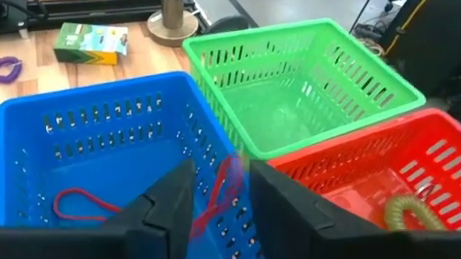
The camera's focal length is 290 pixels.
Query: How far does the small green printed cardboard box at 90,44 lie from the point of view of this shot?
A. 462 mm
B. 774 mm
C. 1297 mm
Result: A
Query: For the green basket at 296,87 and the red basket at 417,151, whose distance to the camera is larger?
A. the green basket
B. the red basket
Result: A
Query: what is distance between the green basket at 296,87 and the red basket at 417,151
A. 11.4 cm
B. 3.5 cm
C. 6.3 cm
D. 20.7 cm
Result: A
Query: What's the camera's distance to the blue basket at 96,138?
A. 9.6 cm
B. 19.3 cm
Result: B
